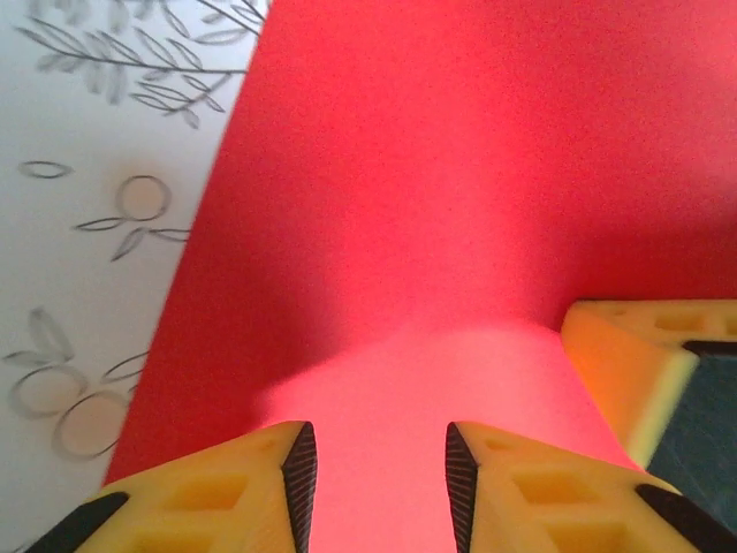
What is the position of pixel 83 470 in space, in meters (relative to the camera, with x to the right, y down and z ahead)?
(-0.053, 0.036, 0.082)

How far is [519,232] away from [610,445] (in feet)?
0.27

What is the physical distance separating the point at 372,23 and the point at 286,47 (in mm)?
20

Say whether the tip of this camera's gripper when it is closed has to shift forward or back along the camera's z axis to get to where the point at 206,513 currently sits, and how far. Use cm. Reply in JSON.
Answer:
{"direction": "back", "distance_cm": 3.4}

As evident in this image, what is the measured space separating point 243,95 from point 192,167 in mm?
17

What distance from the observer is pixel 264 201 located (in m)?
0.09

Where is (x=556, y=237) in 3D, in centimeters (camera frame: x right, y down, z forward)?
(5.0, -1.1, 12.2)

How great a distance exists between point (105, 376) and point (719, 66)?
0.571 ft

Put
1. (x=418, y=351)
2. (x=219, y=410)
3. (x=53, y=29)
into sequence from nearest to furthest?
1. (x=53, y=29)
2. (x=219, y=410)
3. (x=418, y=351)

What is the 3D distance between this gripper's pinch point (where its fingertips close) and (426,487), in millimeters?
43

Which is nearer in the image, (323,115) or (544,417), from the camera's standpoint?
(323,115)

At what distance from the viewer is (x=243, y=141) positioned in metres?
0.09

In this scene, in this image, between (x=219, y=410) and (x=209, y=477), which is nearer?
(x=209, y=477)

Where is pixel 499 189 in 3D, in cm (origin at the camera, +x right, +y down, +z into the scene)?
(3.2, -2.2, 11.4)

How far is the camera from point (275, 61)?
8.9 cm

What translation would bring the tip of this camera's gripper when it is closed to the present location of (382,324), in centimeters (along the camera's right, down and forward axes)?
(0.1, -2.3, 1.7)

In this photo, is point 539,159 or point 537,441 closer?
point 537,441

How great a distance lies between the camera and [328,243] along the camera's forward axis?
10.1 cm

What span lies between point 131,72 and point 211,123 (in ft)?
0.05

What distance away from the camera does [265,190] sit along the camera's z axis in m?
0.09

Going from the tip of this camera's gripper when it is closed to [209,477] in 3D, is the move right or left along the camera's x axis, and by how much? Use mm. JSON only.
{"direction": "left", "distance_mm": 28}

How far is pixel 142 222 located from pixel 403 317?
6.2 cm

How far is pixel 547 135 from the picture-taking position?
4.53 inches

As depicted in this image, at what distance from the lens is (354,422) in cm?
11.3

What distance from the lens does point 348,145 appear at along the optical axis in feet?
0.33

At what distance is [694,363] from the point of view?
91 millimetres

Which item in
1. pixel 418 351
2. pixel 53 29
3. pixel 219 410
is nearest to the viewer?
pixel 53 29
